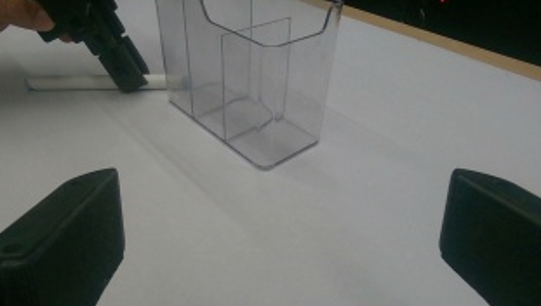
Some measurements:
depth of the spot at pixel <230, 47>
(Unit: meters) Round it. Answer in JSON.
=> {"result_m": 0.23}
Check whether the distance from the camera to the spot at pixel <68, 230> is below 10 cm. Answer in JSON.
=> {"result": true}
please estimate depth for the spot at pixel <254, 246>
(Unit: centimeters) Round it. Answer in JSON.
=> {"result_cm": 21}
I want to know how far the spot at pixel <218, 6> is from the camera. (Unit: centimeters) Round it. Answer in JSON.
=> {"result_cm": 28}
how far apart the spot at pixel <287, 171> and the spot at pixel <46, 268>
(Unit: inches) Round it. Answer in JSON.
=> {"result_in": 8}
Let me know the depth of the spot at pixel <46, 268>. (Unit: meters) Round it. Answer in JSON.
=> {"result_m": 0.06}
